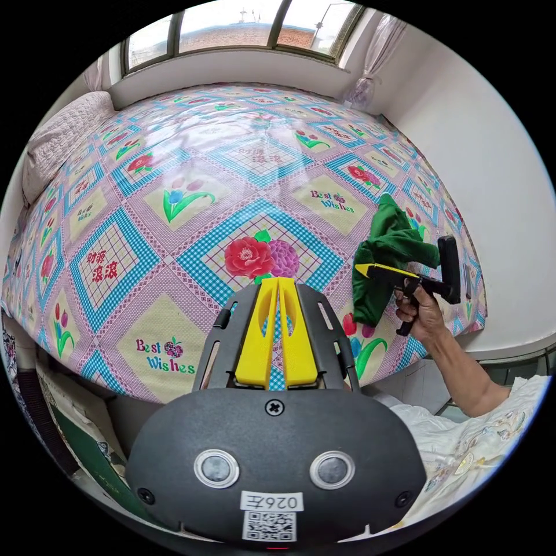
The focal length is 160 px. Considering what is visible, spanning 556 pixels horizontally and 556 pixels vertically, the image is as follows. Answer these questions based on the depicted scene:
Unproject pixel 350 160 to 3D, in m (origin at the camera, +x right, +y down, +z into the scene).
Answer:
(0.277, -0.483, 0.502)

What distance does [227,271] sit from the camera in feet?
0.96

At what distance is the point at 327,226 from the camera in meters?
0.37

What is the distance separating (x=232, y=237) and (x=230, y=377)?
293 millimetres

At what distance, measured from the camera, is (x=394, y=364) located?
320 mm

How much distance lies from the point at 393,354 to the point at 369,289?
7.62 inches

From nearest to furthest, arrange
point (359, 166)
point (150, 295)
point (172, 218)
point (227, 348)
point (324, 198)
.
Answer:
point (227, 348) → point (150, 295) → point (172, 218) → point (324, 198) → point (359, 166)

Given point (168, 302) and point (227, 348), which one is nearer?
point (227, 348)

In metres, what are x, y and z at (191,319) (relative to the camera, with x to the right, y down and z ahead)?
(-0.159, 0.066, 0.261)

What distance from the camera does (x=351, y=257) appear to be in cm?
36.0

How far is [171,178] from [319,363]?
0.53m

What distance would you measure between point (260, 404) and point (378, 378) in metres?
0.40

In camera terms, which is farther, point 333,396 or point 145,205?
point 145,205

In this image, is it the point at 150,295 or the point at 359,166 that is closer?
the point at 150,295

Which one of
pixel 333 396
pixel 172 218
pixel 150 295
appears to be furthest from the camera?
pixel 172 218

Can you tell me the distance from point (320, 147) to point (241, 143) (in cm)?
29.6

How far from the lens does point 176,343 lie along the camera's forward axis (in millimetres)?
246

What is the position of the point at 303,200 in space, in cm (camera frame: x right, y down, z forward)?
(5.7, -20.8, 38.1)

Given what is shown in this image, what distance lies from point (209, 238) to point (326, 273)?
0.833 feet

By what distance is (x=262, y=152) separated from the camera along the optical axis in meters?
0.41

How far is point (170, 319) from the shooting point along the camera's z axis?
253mm

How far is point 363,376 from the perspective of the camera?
11.78 inches

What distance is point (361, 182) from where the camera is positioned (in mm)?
465
